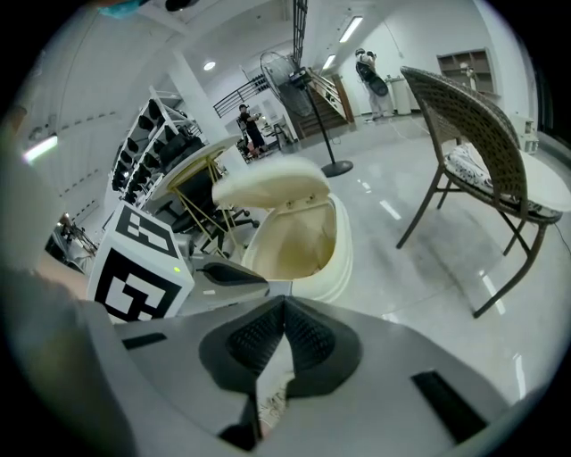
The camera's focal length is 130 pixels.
Is the spot at pixel [221, 134] set back farther from the camera than the spot at pixel [372, 221]? yes
Compute the depth of the spot at pixel [162, 229] in camera coordinates. Seen from the camera, the spot at pixel [162, 229] lies at a depth of 10.1 centimetres.
From the camera's point of view, is the spot at pixel [278, 132] or the spot at pixel [359, 245] farther away? From the camera's viewpoint, the farther of the spot at pixel [359, 245] and the spot at pixel [278, 132] is the spot at pixel [278, 132].
Give an estimate of the distance between the spot at pixel [278, 132] and the spot at pixel [281, 240]. Taking depth into account, the spot at pixel [278, 132] and the spot at pixel [281, 240] are 358.9 centimetres apart.
Which has the larger distance to the camera, the spot at pixel [281, 240] or the spot at pixel [404, 157]? Given the spot at pixel [281, 240] and the spot at pixel [404, 157], the farther one from the lens is the spot at pixel [404, 157].
